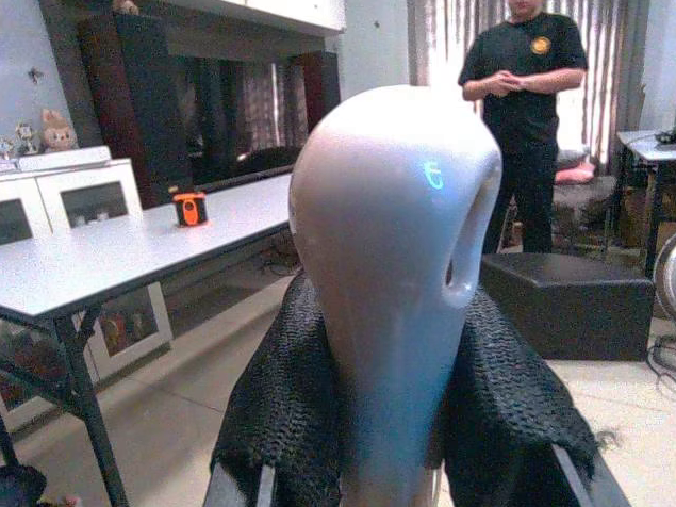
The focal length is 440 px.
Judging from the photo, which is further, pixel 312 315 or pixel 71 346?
pixel 71 346

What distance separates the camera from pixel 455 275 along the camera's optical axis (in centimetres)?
6.1

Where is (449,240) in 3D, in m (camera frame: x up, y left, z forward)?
(0.002, -0.015, 0.059)

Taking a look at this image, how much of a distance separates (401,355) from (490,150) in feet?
0.109

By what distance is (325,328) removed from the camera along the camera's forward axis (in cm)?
6.6

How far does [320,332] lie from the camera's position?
0.069 metres

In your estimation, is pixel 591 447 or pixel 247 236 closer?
pixel 591 447

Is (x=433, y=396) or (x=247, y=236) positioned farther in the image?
(x=247, y=236)

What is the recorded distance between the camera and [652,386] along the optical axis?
1228mm

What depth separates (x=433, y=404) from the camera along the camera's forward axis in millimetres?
67

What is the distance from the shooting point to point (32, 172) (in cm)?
128.5

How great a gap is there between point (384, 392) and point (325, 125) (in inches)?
1.62

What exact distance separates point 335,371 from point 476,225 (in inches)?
1.21

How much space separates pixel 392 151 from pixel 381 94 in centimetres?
1.3

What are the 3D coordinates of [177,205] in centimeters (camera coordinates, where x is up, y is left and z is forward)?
(11.4, 37.9, 102.6)

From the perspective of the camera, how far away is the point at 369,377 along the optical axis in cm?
6.3

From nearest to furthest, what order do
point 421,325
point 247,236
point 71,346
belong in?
point 421,325 < point 71,346 < point 247,236

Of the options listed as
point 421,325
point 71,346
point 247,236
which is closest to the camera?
point 421,325

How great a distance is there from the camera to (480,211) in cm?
6.4

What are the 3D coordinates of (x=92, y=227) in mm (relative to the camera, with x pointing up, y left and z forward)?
(69, 654, 1153)

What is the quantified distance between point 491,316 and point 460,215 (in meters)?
0.022

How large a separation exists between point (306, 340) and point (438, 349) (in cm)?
2.0

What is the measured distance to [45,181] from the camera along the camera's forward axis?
129.8 centimetres
